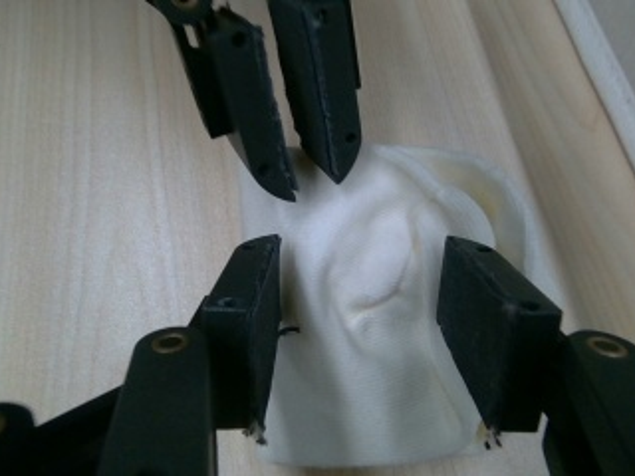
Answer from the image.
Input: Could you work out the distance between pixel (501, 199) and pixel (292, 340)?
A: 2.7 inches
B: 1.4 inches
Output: A
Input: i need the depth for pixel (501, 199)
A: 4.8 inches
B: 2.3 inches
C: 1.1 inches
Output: A
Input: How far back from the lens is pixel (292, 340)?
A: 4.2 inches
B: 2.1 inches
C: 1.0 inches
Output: A
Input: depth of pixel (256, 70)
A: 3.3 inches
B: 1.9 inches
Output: A
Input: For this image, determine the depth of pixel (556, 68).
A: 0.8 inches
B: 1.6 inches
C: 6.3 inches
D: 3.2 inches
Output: C
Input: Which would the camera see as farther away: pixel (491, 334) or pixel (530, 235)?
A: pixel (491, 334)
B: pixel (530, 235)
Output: B
